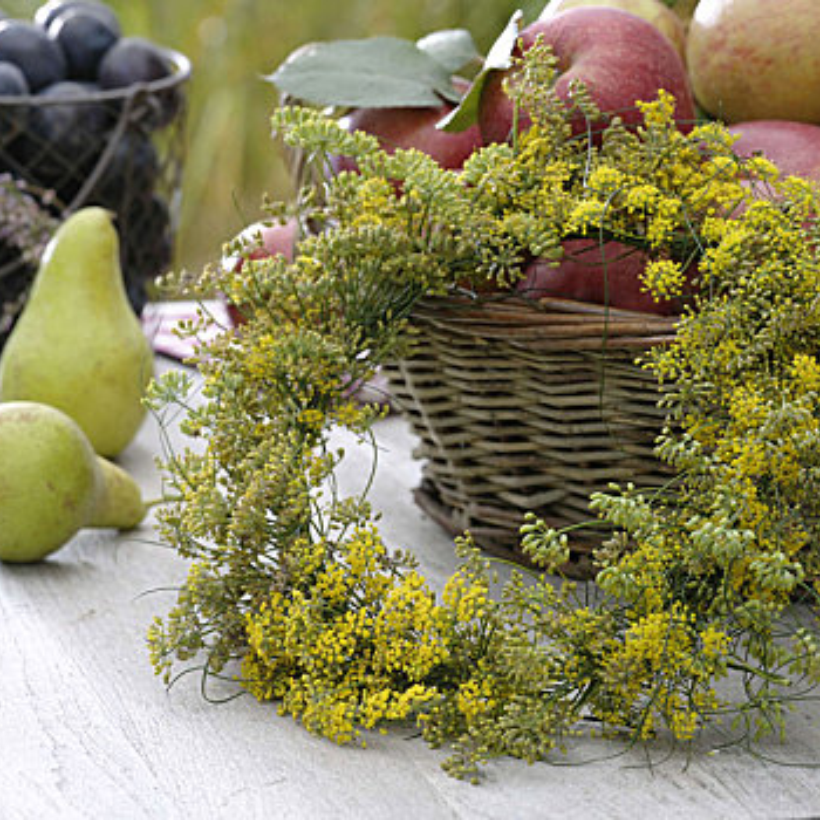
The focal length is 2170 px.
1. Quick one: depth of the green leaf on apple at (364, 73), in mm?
827 mm
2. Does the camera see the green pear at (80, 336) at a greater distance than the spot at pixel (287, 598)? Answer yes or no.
Yes
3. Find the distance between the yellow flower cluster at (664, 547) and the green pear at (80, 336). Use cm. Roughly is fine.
33 cm
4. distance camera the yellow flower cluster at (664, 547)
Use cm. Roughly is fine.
66 cm
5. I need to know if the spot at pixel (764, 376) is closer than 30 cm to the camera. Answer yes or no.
No
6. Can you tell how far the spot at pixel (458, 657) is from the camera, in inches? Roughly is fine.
27 in
